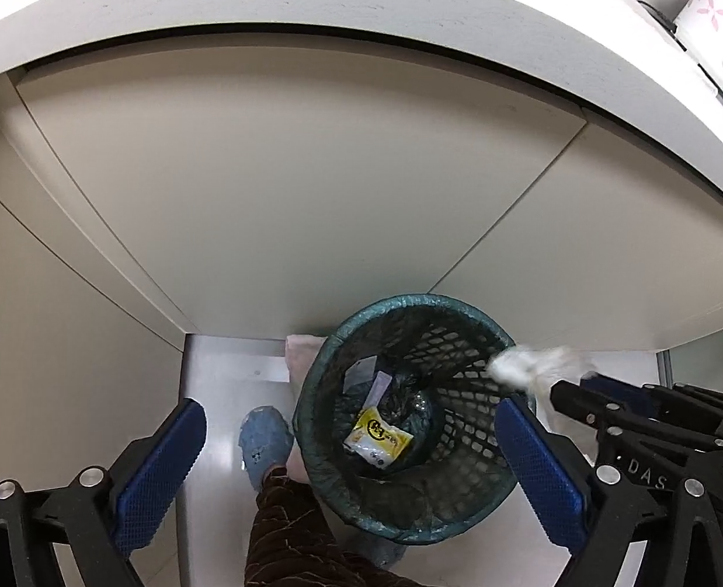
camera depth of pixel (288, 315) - 58.7 centimeters
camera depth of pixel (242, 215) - 30.6 centimeters
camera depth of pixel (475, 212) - 30.1 centimeters
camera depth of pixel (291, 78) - 17.3 centimeters
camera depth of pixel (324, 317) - 58.9 centimeters
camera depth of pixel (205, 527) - 66.6 centimeters
